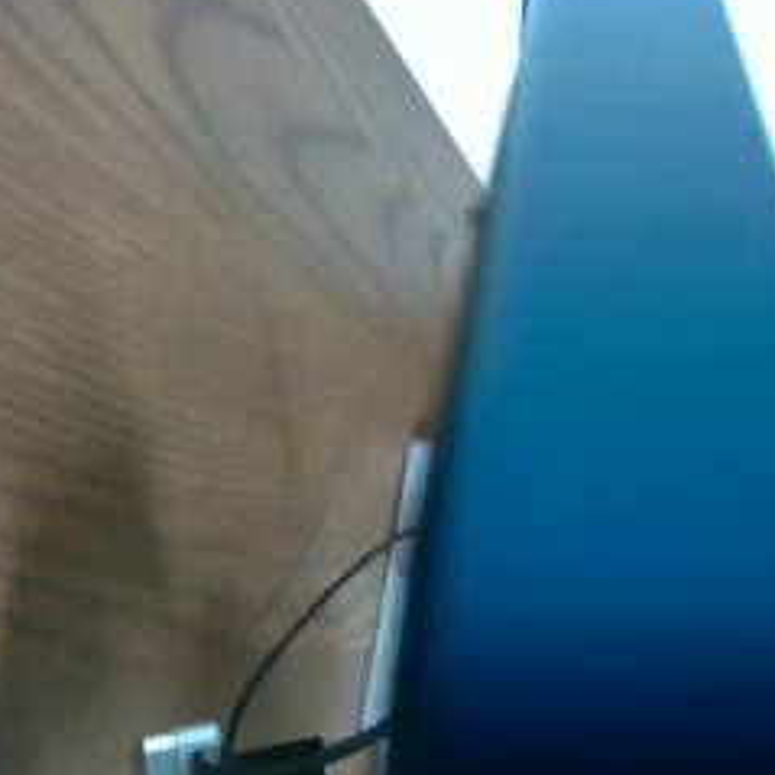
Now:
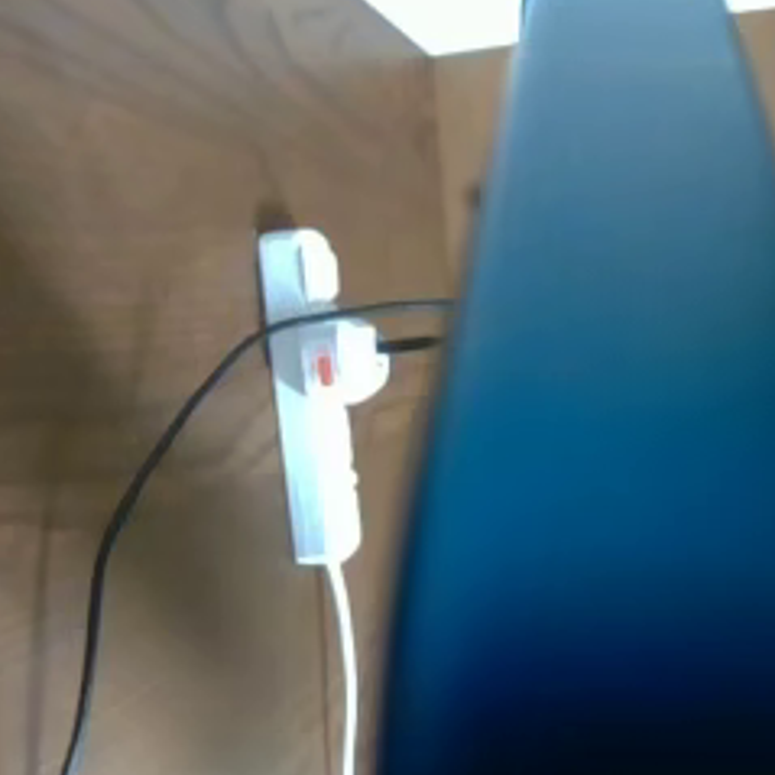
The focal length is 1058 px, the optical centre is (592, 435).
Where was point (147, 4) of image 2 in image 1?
[392, 242]
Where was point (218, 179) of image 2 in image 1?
[398, 387]
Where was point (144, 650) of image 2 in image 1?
out of view
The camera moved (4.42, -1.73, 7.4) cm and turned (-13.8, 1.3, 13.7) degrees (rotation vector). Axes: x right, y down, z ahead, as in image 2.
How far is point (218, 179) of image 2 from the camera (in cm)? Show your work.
Same point in image 1: (398, 387)
Lens distortion: small
Corrected for the turn = (398, 387) rotated by (13.8, -1.3, -13.7) degrees = (329, 179)
Parallax in x = 329 - 218 = 111 px
Pixels from centre = 329 - 592 = -263 px
Depth = (focal length * move right - pixels from centre * move ahead) / parallax = (1058 * 4.42 - (-263) * 7.4) / 111 = (4676.36 - (-1946.2)) / 111 = 6622.56 / 111 = 59.7 cm
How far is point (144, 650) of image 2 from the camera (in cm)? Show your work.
Same point in image 1: out of view, so can't triangulate
Depth ~ 48.4 cm
